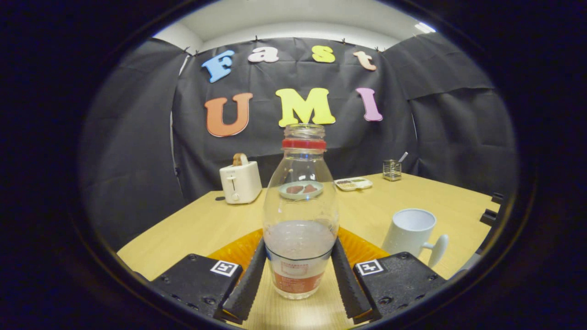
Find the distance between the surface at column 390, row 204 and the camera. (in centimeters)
37.2 cm
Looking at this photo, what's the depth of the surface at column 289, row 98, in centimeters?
81.3 cm
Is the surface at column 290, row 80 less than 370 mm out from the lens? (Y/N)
N
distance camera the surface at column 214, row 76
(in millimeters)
736 mm
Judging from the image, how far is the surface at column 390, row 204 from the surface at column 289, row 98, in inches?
32.4 in
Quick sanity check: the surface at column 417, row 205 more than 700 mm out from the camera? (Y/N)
N
